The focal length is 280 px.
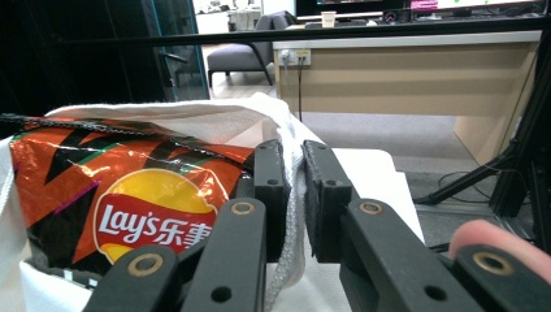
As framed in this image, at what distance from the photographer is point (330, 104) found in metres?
1.587

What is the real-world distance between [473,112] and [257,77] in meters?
2.509

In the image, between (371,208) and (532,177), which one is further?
(532,177)

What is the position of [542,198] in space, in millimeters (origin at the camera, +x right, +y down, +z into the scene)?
(1045, 167, 1097)

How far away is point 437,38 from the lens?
129.0cm

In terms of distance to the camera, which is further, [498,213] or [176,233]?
[498,213]

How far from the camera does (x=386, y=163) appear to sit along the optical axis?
0.477 m

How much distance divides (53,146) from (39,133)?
0.051ft

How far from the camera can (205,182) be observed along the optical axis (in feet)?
0.515

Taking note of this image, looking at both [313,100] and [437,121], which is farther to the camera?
[437,121]

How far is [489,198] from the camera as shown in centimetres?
141.1

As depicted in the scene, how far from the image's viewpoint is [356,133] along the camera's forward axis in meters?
2.125

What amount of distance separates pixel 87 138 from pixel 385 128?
221.4 centimetres

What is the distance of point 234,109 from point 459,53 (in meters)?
1.569

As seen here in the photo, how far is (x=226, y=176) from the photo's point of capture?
160mm

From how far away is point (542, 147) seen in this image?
106.8cm

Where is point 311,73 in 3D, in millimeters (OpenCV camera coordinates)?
(194, -438, 1506)

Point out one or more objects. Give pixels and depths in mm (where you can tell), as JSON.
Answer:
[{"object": "white rim cloth", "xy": [293, 195]}, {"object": "crisps", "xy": [130, 195], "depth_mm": 160}]
